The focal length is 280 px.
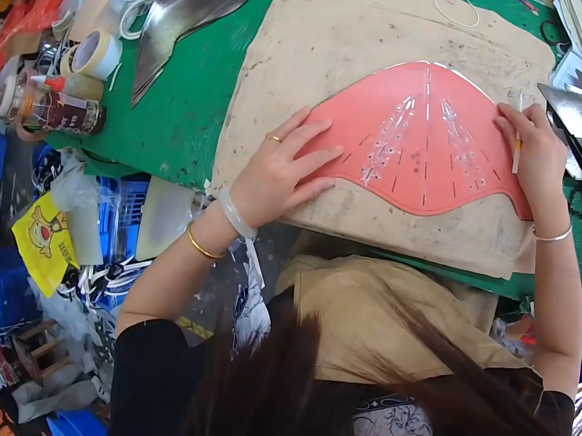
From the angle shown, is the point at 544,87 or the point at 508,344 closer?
the point at 544,87

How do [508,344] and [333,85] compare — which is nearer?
[333,85]

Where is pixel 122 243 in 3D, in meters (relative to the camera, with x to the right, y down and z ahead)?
(-0.592, 0.076, 0.850)

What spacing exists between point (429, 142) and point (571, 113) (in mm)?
230

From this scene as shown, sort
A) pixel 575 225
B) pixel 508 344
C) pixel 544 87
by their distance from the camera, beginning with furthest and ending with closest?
pixel 508 344
pixel 575 225
pixel 544 87

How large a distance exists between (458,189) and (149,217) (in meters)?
0.912

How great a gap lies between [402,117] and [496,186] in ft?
0.461

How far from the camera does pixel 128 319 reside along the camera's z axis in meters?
0.278

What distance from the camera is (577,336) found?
177 millimetres

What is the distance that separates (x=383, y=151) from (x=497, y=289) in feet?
0.788

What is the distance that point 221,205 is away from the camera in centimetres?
28.7

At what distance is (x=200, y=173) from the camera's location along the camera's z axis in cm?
38.0

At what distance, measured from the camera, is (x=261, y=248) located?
1082mm

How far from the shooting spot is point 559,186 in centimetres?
20.5

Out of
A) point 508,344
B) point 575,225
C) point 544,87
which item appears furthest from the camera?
point 508,344

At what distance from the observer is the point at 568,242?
204 millimetres

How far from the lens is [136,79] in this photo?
1.302 feet

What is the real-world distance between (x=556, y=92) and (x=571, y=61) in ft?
0.308

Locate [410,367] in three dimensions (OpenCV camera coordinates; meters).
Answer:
(0.071, 0.095, 0.148)

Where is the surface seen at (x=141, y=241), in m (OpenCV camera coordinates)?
(-0.532, 0.073, 0.893)

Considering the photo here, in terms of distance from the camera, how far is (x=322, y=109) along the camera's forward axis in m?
0.312

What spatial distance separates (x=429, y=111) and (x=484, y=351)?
0.261 m
